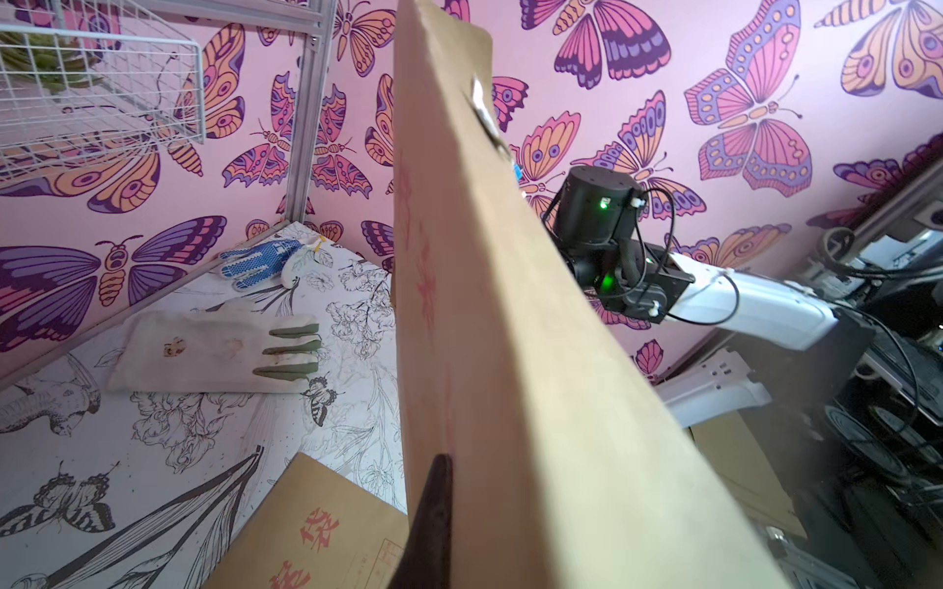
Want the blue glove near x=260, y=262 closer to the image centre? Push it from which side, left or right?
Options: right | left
left
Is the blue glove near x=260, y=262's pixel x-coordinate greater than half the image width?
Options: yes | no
no
